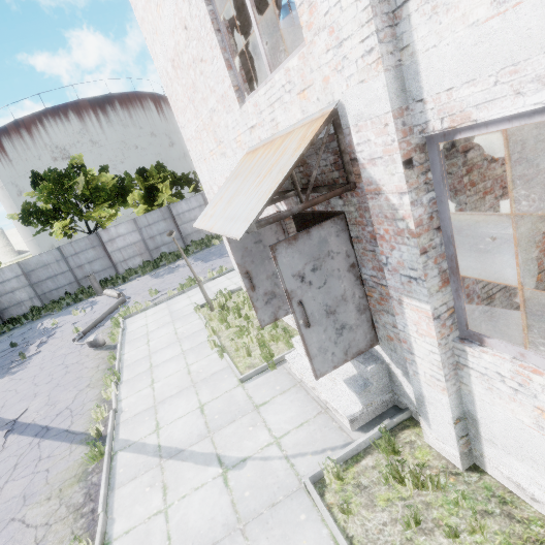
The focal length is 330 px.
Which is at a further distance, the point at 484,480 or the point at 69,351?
the point at 69,351

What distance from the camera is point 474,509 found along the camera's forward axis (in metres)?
3.61

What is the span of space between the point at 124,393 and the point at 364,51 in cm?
916

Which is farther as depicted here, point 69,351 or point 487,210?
point 69,351

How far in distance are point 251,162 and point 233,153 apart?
225 cm

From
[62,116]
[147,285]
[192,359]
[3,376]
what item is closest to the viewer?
[192,359]

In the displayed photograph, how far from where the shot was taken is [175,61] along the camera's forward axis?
8526 mm

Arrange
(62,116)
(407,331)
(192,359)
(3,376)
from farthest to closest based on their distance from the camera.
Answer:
(62,116)
(3,376)
(192,359)
(407,331)

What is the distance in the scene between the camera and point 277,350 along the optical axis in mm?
8325

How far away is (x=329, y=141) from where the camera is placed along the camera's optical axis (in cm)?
423

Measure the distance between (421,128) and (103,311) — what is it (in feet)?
59.4

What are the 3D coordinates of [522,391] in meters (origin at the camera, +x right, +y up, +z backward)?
(2.35, -1.13, -3.21)

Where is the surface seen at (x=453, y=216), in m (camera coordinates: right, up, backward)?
(1.83, 0.57, -3.44)

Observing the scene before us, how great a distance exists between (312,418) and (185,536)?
8.53ft

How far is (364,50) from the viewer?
2.92 metres

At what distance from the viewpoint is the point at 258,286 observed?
6822 millimetres

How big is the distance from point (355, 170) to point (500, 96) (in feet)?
5.79

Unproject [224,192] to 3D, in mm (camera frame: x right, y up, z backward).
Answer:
(-865, 1420, -5852)

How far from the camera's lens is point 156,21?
8.58 metres

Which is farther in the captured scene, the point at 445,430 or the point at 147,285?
the point at 147,285

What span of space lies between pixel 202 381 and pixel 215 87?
6.69m

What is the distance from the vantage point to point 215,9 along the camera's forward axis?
571 centimetres

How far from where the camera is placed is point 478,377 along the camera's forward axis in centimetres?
365
